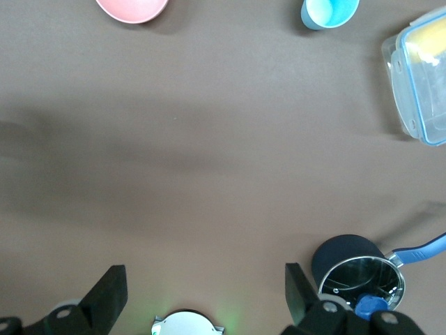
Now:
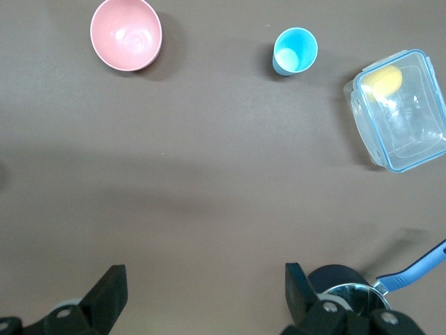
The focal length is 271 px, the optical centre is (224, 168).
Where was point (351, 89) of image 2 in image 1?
[391, 47]
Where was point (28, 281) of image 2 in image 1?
[47, 241]
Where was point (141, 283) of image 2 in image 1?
[156, 247]
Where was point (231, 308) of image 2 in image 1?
[243, 272]
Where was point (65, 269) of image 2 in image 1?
[81, 232]
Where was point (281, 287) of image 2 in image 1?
[294, 254]
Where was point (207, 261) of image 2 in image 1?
[220, 228]
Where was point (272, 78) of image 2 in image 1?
[299, 32]
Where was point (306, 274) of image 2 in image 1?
[320, 243]
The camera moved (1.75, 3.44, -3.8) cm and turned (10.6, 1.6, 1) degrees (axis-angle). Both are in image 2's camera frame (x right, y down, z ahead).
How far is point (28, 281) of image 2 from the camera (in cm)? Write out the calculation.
Match in image 1: (47, 241)
Lens distortion: small
Corrected for the turn = (47, 241) rotated by (-10.6, -1.6, -1) degrees = (24, 304)
Parallax in y = 304 - 281 = 23 px
Pixels from centre = 304 - 168 = 136 px
Depth = (focal length * move down - pixels from centre * move ahead) / parallax = (271 * 3.44 - 136 * (-3.8)) / 23 = (932.24 - (-516.8)) / 23 = 1449.04 / 23 = 63.0 cm
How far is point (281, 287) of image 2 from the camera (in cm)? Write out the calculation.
Match in image 1: (294, 254)
Lens distortion: small
Corrected for the turn = (294, 254) rotated by (-10.6, -1.6, -1) degrees = (293, 311)
Parallax in y = 311 - 287 = 24 px
Pixels from centre = 311 - 168 = 143 px
Depth = (focal length * move down - pixels from centre * move ahead) / parallax = (271 * 3.44 - 143 * (-3.8)) / 24 = (932.24 - (-543.4)) / 24 = 1475.64 / 24 = 61.5 cm
